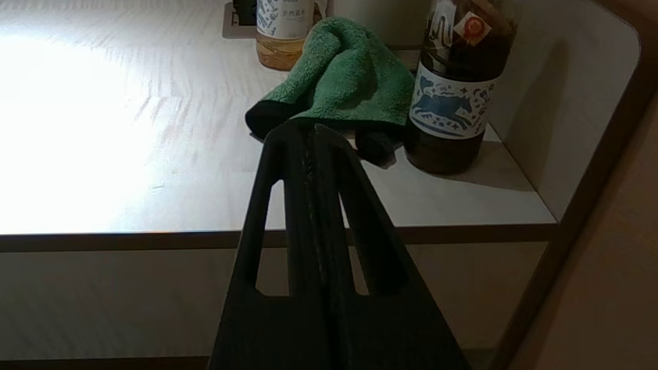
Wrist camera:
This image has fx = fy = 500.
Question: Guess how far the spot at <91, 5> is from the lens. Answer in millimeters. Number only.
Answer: 688

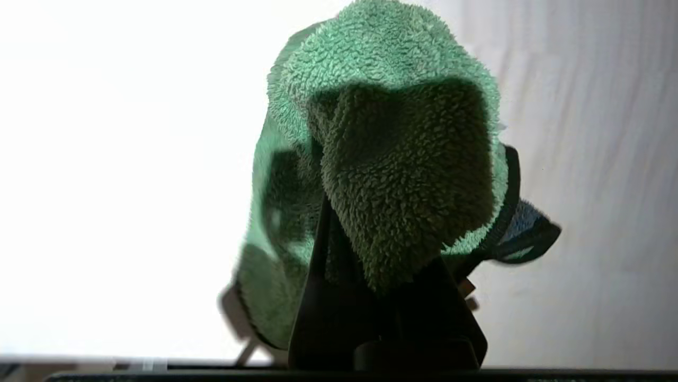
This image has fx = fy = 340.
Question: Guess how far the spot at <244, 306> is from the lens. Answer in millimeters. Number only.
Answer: 203

